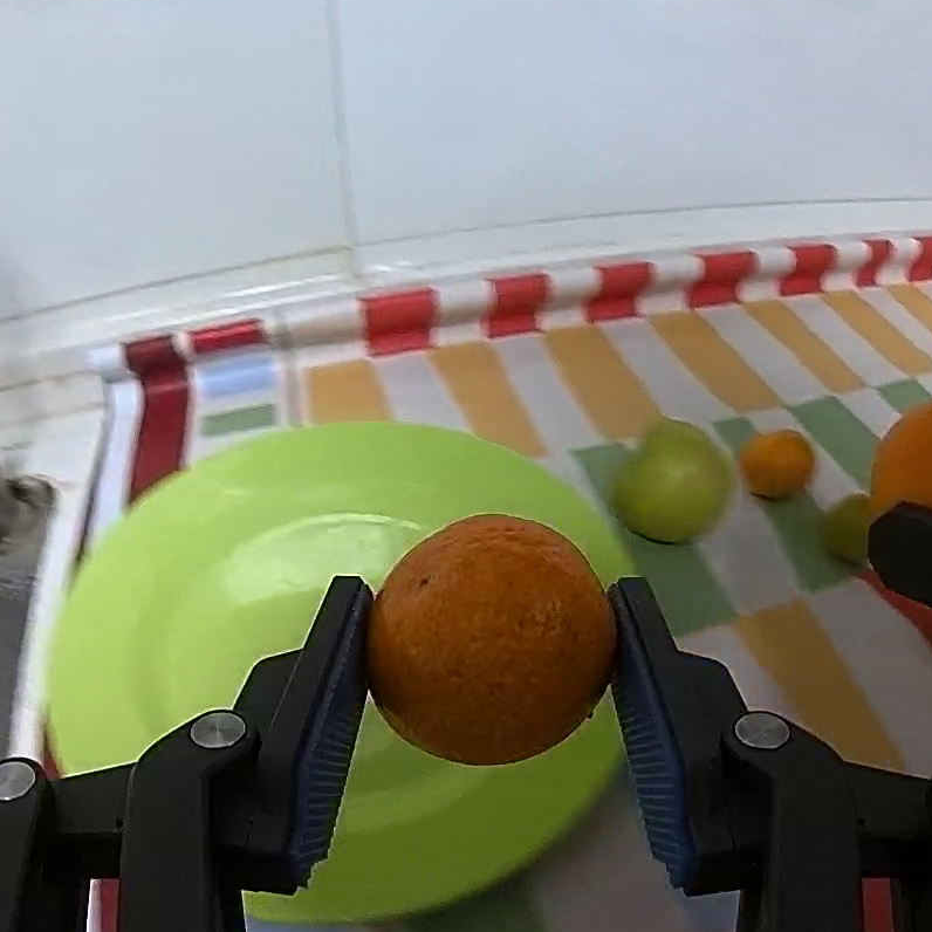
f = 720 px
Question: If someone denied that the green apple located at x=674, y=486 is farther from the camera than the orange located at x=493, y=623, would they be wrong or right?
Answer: wrong

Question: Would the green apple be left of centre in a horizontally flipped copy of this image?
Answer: yes

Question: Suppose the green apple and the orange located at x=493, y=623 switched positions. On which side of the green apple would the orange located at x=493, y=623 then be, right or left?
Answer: right

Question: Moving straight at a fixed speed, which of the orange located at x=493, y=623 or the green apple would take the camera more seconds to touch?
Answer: the green apple

